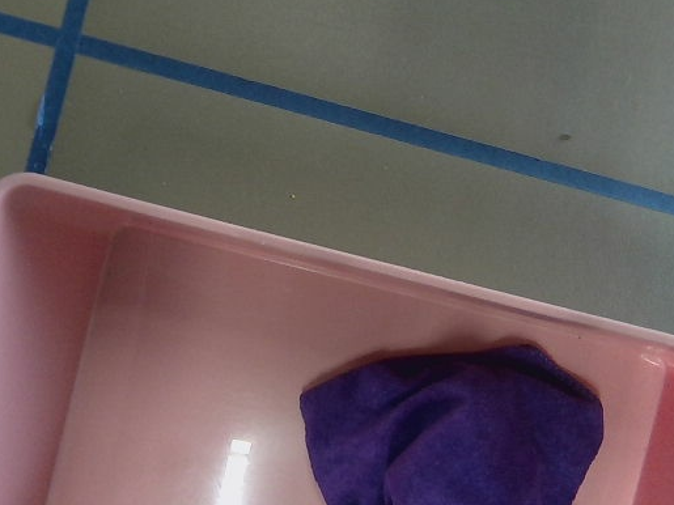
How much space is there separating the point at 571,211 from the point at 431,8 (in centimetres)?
13.1

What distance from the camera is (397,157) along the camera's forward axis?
0.319 meters

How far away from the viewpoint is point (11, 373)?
0.808 feet

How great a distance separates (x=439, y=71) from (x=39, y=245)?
0.683ft

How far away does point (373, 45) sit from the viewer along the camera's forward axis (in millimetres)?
319

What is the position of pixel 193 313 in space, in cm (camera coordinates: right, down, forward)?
(-7.3, 3.1, 31.2)

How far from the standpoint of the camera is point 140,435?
1.019 feet

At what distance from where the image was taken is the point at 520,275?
0.321 meters

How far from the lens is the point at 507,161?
32.1cm

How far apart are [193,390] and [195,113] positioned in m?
0.142

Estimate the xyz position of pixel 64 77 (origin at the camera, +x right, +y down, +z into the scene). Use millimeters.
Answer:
(-136, -88, 315)

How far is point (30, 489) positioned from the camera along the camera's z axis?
0.947ft

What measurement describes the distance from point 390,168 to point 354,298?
0.235 feet

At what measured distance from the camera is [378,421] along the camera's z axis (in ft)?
0.961

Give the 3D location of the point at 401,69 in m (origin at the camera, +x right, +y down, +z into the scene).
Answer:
(0.034, -0.096, 0.320)

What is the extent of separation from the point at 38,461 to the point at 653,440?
1.028ft

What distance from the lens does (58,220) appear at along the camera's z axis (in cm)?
25.4

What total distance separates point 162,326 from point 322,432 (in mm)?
97
